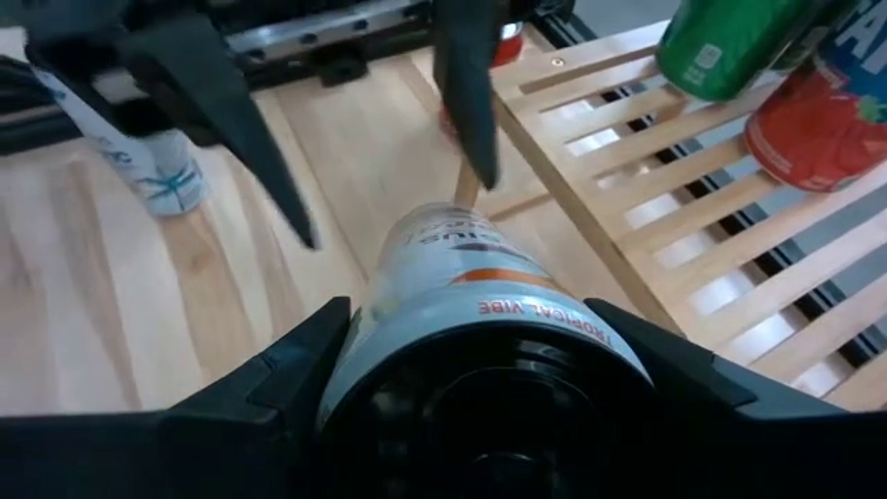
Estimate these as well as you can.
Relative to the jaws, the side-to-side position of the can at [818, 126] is 18.3 cm to the right.
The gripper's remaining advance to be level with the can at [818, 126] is 14.0 cm.
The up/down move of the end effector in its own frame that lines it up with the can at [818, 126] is 3.2 cm up.
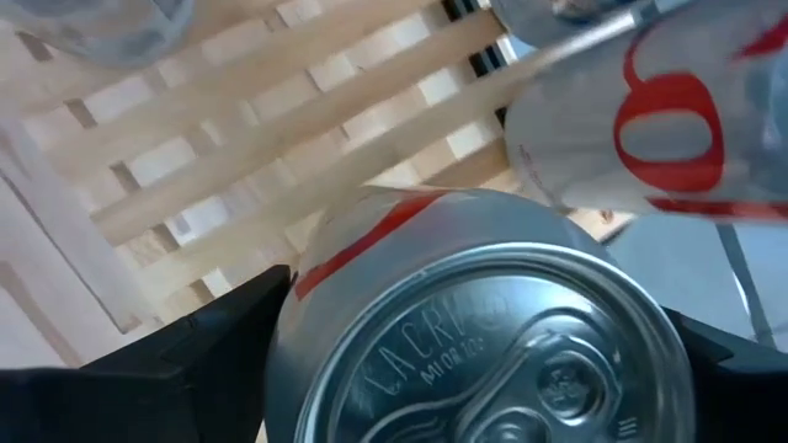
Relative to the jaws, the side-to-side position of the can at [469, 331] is 0.2 cm to the right.
